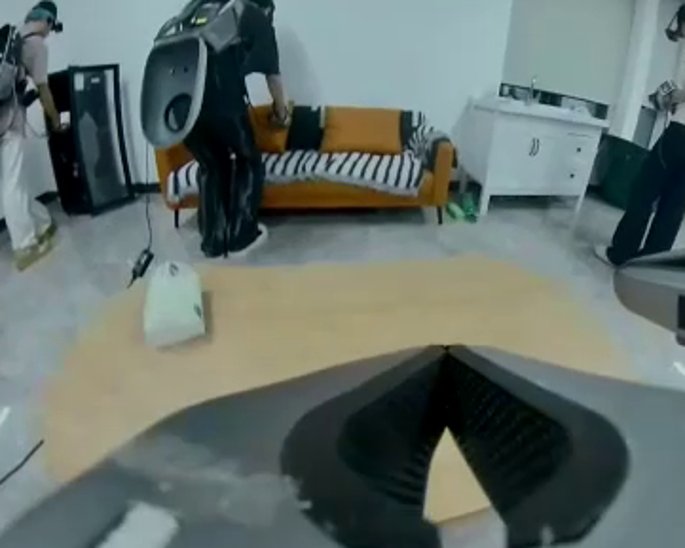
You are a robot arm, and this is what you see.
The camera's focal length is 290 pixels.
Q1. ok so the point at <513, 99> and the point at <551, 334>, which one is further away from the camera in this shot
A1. The point at <513, 99>.

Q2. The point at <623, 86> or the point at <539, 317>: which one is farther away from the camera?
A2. The point at <623, 86>.

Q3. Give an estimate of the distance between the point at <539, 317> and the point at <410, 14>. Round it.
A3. 206 cm.

